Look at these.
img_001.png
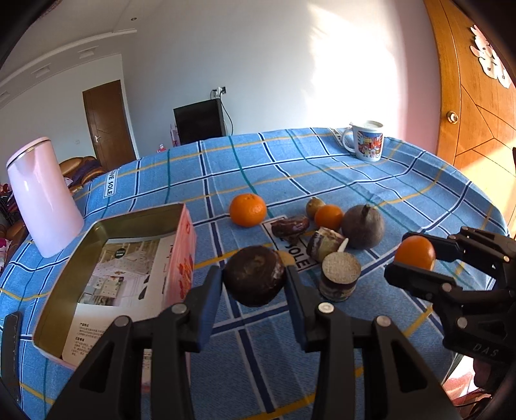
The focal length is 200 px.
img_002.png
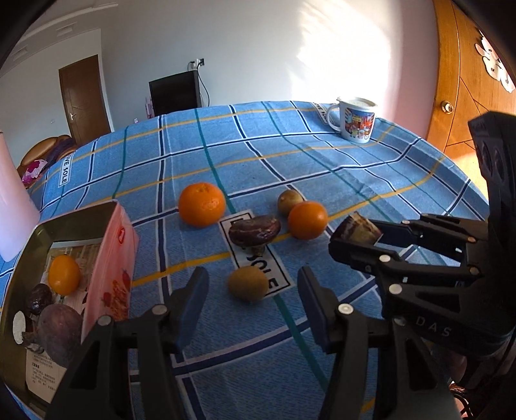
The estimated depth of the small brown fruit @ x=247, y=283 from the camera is 12.4 centimeters.
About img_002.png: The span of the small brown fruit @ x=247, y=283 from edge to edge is 2.8 centimeters.
